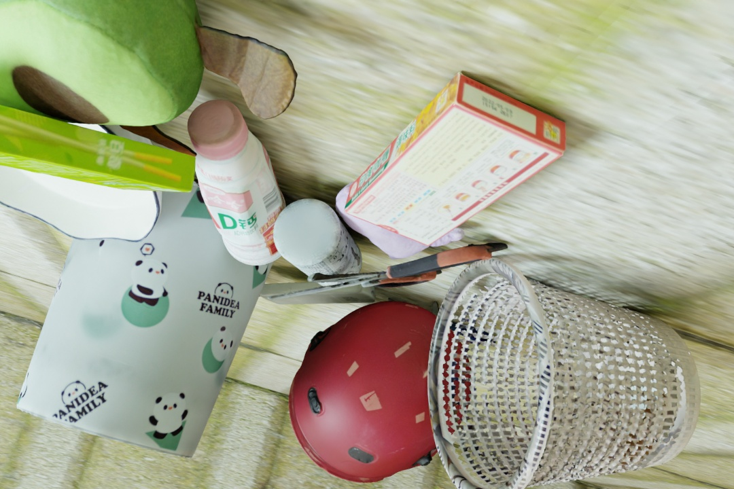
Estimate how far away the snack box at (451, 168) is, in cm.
42.5
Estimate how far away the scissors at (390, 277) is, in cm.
58.4
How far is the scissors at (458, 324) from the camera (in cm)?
85.9
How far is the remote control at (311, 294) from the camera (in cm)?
81.2
